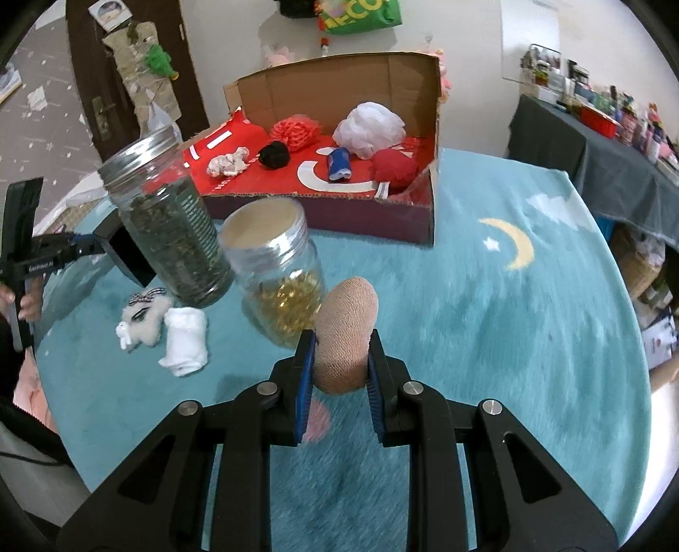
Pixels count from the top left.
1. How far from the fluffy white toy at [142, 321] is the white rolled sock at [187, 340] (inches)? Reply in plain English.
Measured point to point, the white rolled sock at [187, 340] and the fluffy white toy at [142, 321] are 2.5 inches apart.
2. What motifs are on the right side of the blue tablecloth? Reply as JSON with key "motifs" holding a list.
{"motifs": ["crescent moon", "star", "cloud"]}
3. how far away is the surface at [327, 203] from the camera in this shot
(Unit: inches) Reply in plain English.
The depth of the surface at [327, 203] is 7.4 inches.
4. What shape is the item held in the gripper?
A rounded oval
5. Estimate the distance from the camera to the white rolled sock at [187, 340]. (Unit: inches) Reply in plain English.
The estimated depth of the white rolled sock at [187, 340] from the camera is 5.6 inches.
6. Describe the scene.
A black gripper holds a tan, knitted-looking bundle above a table with a blue cloth. On the table are two glass jars, some small white and grey fabric items, and an open cardboard box with a red interior holding colourful soft items. Another gripper device is at the left, and a cluttered side table stands in the background.
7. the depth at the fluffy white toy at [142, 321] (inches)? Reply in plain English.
The fluffy white toy at [142, 321] lies at roughly 6.4 inches from the camera.
